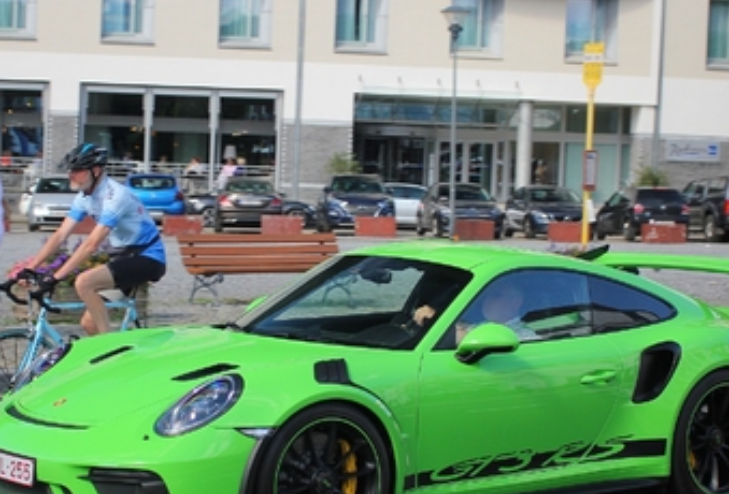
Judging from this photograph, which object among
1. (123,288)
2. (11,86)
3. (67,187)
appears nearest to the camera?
(123,288)

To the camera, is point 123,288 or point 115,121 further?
point 115,121

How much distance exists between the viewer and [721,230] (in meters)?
38.3

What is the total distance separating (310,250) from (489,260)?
34.0 feet

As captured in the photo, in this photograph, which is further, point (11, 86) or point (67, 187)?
point (11, 86)

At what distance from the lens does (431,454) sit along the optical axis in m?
6.65

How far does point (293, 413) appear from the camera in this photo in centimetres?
617

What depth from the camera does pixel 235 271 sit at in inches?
664

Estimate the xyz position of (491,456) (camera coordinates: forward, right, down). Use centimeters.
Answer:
(689, 61, 100)

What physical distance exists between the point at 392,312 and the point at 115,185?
12.8 feet

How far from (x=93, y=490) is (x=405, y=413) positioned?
4.77 ft

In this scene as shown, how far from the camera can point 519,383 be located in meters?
6.99

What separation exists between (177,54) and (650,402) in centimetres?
4233

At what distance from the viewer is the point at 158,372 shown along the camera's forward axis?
6.53m

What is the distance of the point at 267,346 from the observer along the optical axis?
680cm

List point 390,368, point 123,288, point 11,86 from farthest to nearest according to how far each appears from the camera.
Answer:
point 11,86, point 123,288, point 390,368

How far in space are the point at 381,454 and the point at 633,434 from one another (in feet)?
5.35

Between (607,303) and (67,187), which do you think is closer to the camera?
(607,303)

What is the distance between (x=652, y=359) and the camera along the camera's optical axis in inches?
296

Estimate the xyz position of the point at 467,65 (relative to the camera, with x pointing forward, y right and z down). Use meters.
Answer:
(49.73, 3.55, -6.26)

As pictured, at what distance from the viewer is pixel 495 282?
23.5ft

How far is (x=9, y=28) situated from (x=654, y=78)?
2230 cm

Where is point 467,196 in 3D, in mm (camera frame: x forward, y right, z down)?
(39991, 2855, -1399)
